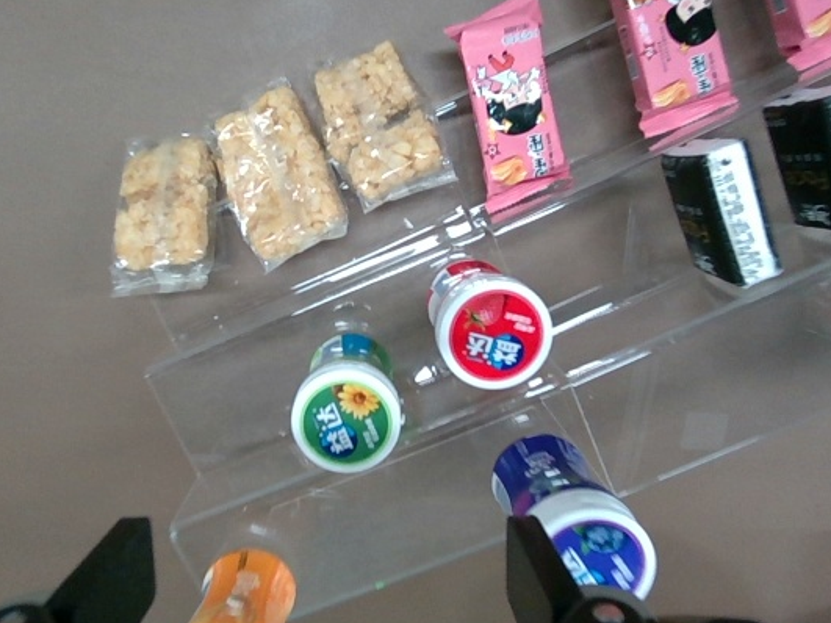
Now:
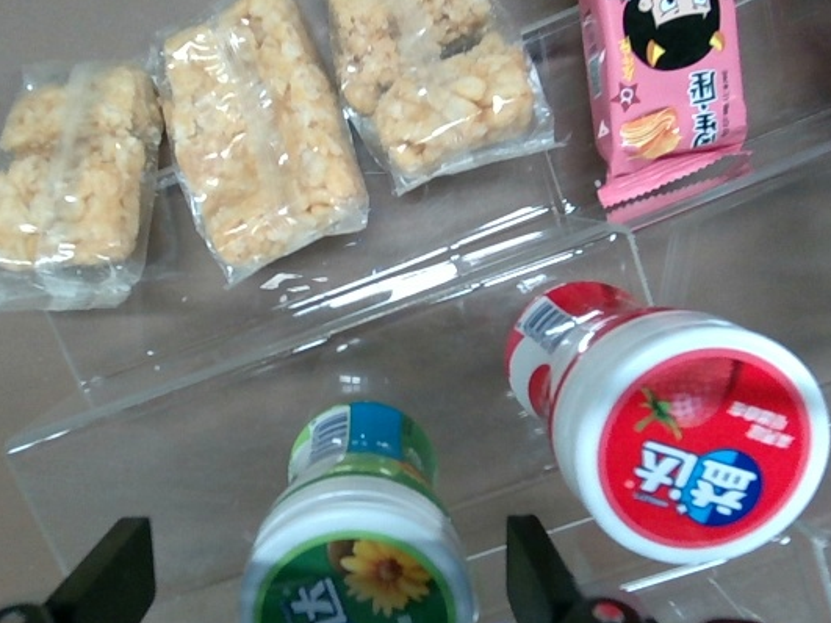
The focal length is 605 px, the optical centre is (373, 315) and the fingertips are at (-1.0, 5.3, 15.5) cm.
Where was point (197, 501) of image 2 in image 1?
[257, 397]
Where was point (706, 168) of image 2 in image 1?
[546, 188]
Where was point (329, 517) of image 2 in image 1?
[331, 376]
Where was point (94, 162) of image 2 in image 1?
[181, 202]
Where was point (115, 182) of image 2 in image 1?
[194, 214]
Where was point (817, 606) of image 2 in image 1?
[576, 414]
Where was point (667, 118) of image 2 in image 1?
[517, 161]
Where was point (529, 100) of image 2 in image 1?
[437, 154]
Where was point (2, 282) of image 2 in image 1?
[130, 278]
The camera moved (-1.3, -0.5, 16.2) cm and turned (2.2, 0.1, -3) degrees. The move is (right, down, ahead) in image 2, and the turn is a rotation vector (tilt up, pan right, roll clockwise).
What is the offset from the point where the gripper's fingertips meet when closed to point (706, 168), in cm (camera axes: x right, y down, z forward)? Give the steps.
Match in image 1: (546, 188)
Lens distortion: small
With the camera's turn undone = (546, 188) rotated by (-2.2, -0.1, 3) degrees = (549, 221)
Disparity in x = 549 - 706 = -157 px
Pixels from centre = 549 - 373 = 176 px
Depth = (focal length * move right - pixels from centre * move ahead) / disparity = (605 * (-1.3) - 176 * 16.2) / (-157) = (-786.5 - 2851.2) / (-157) = -3637.7 / (-157) = 23.2 cm
Right of the camera = (x - centre x) * depth / focal length = (706 - 373) * 23.2 / 605 = 12.8 cm
Down from the camera = (y - centre y) * depth / focal length = (168 - 315) * 23.2 / 605 = -5.6 cm
From the fingertips = (right, down, depth) - fingertips = (12.8, -5.6, 23.2) - (-1.0, 5.3, 15.5) = (13.8, -10.9, 7.7) cm
Is that point where the fingertips would close? no
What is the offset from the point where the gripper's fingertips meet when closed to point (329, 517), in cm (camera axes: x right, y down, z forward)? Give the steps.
Match in image 1: (331, 376)
Lens distortion: small
With the camera's turn undone = (331, 376) rotated by (-2.2, -0.1, 3) degrees = (326, 397)
Disparity in y = 397 - 517 = -120 px
Pixels from centre = 397 - 315 = 82 px
Depth = (focal length * move down - pixels from centre * move ahead) / disparity = (605 * (-0.5) - 82 * 16.2) / (-120) = (-302.5 - 1328.4) / (-120) = -1630.9 / (-120) = 13.6 cm
Right of the camera = (x - centre x) * depth / focal length = (329 - 373) * 13.6 / 605 = -1.0 cm
Down from the camera = (y - centre y) * depth / focal length = (517 - 315) * 13.6 / 605 = 4.5 cm
From the fingertips = (right, down, depth) - fingertips = (-1.0, 4.5, 13.6) - (-1.0, 5.3, 15.5) = (0.0, -0.8, -1.9) cm
Is that point where the fingertips would close? maybe
